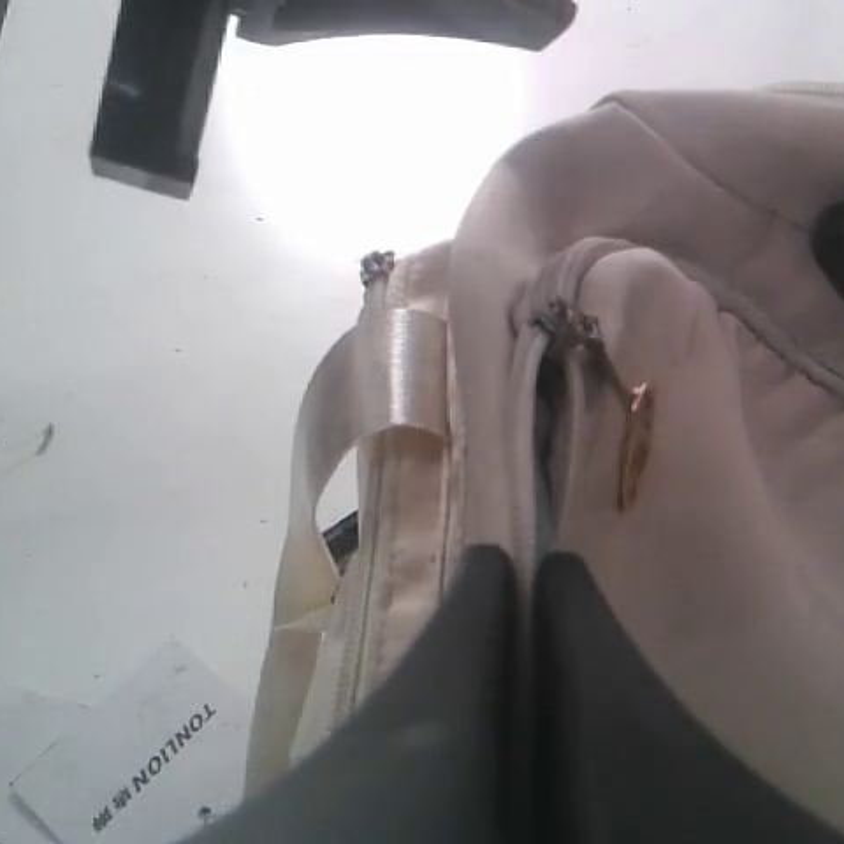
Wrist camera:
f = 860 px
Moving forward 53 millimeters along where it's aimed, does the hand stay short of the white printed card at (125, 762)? Yes.
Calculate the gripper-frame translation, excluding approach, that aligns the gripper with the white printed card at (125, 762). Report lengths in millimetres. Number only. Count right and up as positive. [-132, -148]
